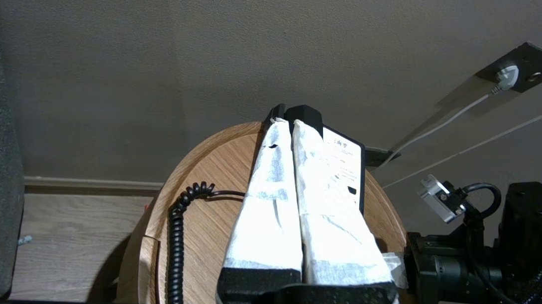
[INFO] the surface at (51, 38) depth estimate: 15 inches
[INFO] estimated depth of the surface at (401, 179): 47 inches
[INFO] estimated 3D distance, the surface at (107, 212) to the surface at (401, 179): 39 inches
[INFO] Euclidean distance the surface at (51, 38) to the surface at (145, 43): 4 inches
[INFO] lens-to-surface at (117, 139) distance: 25 inches
